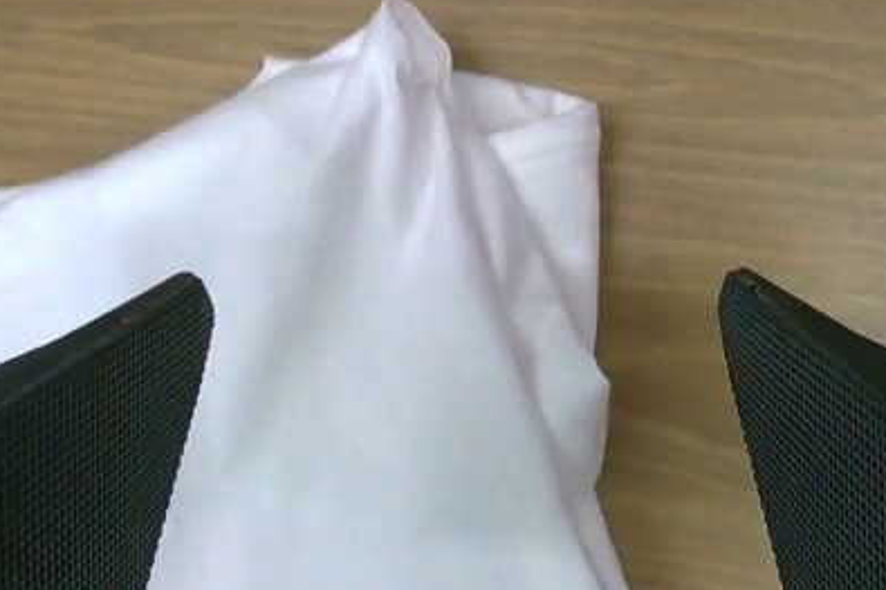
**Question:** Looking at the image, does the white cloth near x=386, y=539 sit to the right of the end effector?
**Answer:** no

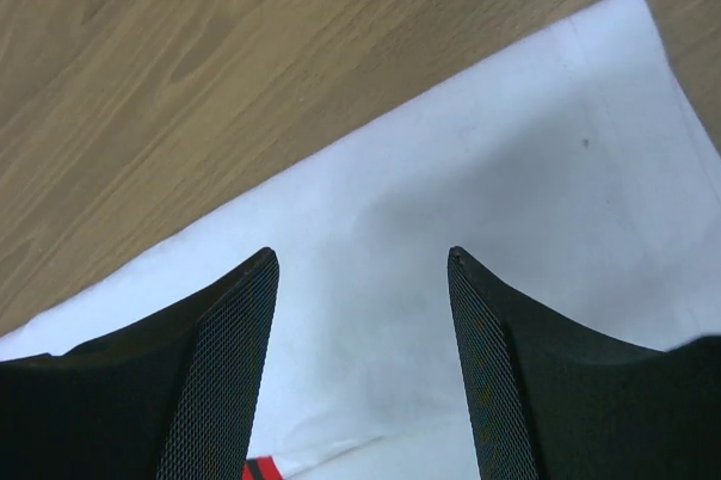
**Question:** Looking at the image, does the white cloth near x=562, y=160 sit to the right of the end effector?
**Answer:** yes

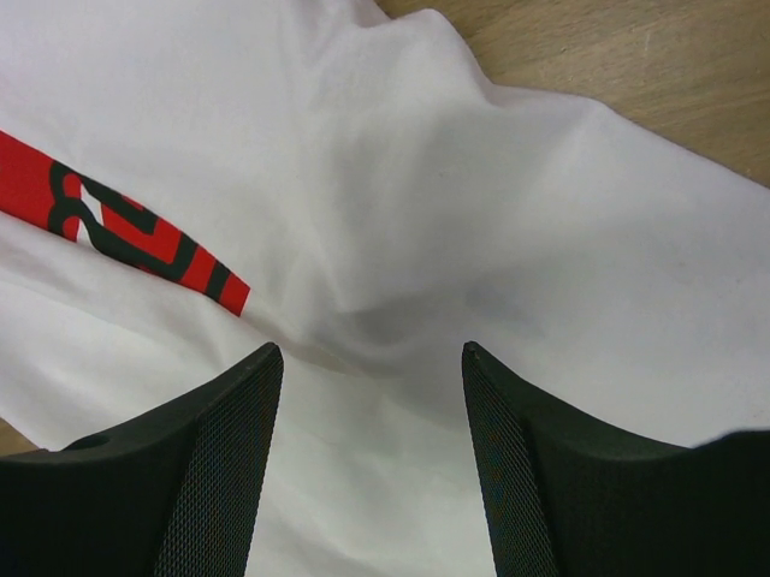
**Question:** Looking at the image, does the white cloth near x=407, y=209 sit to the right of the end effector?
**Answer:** yes

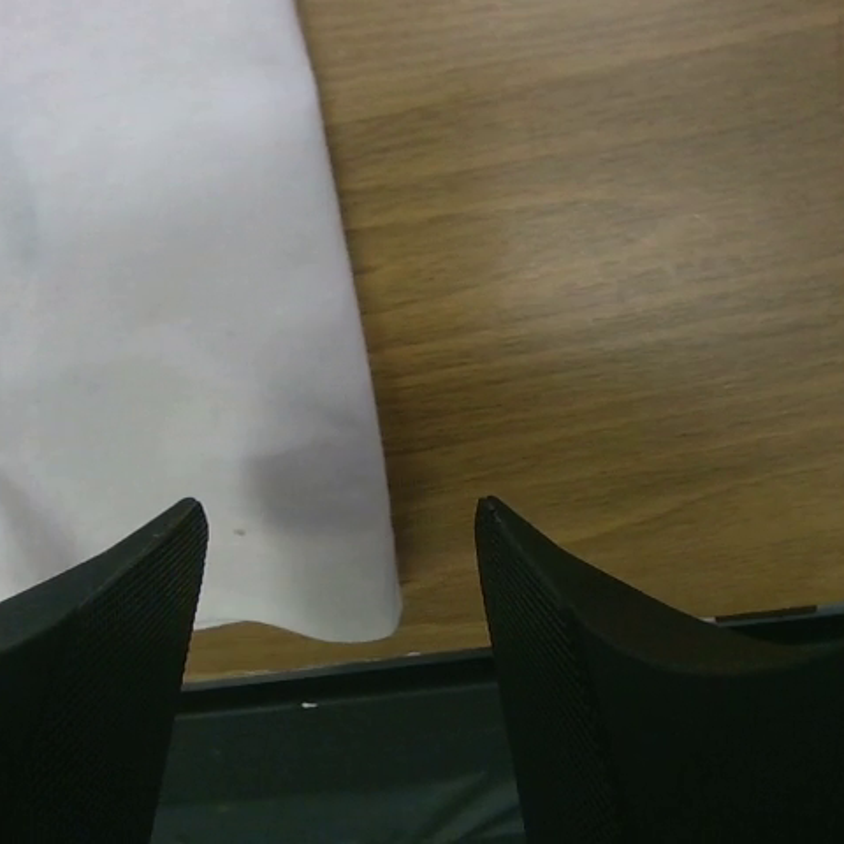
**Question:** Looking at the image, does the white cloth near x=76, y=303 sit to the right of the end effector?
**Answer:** no

